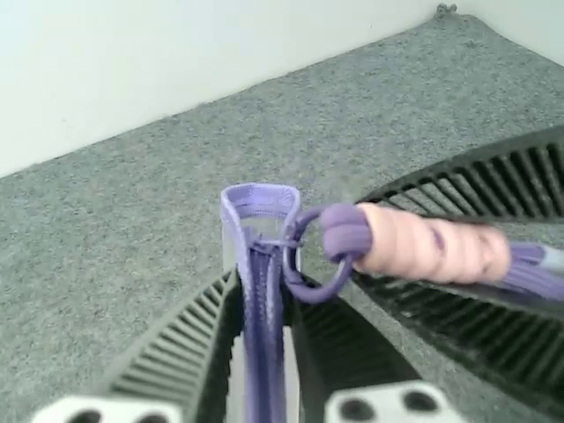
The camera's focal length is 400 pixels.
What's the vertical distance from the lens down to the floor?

0.32 meters

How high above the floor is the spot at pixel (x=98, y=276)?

0.00 meters

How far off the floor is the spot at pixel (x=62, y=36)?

0.13 meters

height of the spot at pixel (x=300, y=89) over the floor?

0.00 meters

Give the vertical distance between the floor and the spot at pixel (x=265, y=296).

0.21 meters

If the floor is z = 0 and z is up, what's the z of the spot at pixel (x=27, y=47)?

0.13 meters

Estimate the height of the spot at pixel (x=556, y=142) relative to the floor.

0.27 meters

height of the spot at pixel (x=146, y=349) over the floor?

0.23 meters

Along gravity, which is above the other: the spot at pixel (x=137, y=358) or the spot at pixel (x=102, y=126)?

the spot at pixel (x=137, y=358)

